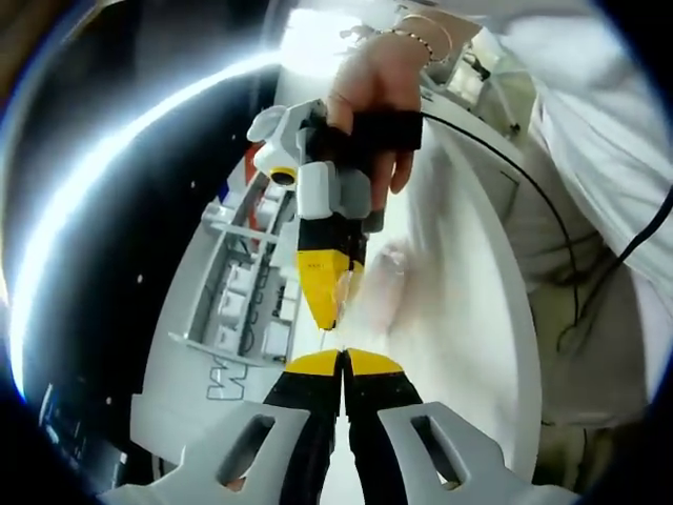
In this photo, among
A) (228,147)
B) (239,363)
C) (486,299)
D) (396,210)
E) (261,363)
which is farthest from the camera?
(228,147)

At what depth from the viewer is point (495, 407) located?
0.07m

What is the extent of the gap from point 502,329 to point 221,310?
7.953 ft

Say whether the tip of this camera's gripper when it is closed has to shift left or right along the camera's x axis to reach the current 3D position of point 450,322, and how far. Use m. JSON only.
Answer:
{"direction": "right", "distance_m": 0.076}

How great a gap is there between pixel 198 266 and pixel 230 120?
2634 mm

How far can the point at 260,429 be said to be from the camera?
0.05m

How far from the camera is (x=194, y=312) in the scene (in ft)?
6.40

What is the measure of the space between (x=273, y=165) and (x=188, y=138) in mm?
3238

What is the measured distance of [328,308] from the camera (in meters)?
0.12

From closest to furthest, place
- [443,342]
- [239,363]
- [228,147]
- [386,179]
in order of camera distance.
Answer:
[443,342] → [386,179] → [239,363] → [228,147]

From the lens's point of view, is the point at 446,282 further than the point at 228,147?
No

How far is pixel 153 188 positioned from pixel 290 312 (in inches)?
88.94

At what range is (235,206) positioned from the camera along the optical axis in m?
3.00

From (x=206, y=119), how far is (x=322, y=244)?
3657 millimetres

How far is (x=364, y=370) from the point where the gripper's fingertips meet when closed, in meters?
0.04

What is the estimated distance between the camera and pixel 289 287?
2619mm

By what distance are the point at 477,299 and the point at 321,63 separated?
17.456ft

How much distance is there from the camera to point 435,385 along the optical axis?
12.2 centimetres

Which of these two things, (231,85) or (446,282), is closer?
(446,282)

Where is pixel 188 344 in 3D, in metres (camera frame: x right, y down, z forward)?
(-1.531, 0.926, 1.746)

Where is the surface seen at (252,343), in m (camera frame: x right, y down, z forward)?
(-1.091, 1.134, 2.497)

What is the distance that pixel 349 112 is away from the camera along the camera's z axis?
0.14m

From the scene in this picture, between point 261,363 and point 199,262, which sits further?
point 199,262

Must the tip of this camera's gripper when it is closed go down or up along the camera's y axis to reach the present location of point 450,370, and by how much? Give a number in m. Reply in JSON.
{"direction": "down", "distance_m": 0.024}

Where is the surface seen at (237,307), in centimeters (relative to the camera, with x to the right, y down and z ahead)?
(-107.7, 57.2, 212.4)

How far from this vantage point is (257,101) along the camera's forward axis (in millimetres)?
3825

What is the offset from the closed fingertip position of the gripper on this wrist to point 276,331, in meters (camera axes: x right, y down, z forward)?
(-0.729, 0.853, 2.260)
